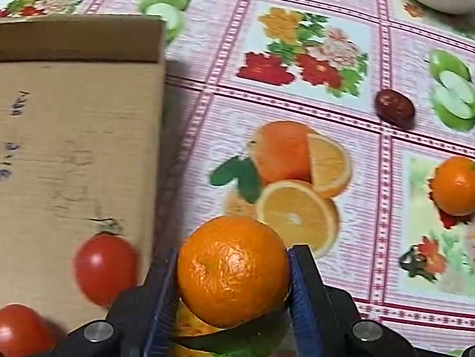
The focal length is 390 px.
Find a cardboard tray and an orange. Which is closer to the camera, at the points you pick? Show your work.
Cardboard tray: pixel (9, 145), depth ≈ 22.2 cm
Orange: pixel (234, 270), depth ≈ 10.4 cm
Compare the depths: 10.4 < 22.2
Closer to the camera: orange
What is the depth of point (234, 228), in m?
0.112
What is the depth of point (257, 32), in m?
0.302
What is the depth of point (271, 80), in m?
0.274
